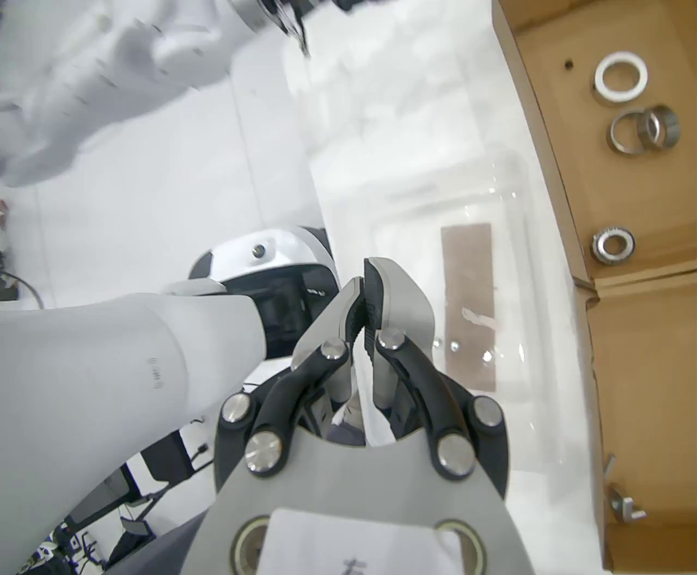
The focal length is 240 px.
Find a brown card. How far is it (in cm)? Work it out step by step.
Position in the image: (468, 271)
Endpoints: (444, 308), (494, 306)
Apparent size = √((494 - 444)² + (308 - 306)²) = 50 px
Real size ≈ 6.4 cm
Distance = focal length × real size / apparent size = 240 × 6.4 / 50 = 30.7 cm
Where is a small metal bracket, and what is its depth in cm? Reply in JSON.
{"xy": [627, 507], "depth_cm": 26.7}
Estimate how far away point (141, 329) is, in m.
0.332
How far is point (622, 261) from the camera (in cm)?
26.0
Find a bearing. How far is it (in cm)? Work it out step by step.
Position in the image: (614, 245)
Endpoints: (613, 226), (613, 265)
Apparent size = 265 - 226 = 39 px
Real size ≈ 4.1 cm
Distance = focal length × real size / apparent size = 240 × 4.1 / 39 = 25.2 cm
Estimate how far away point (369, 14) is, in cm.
34.2
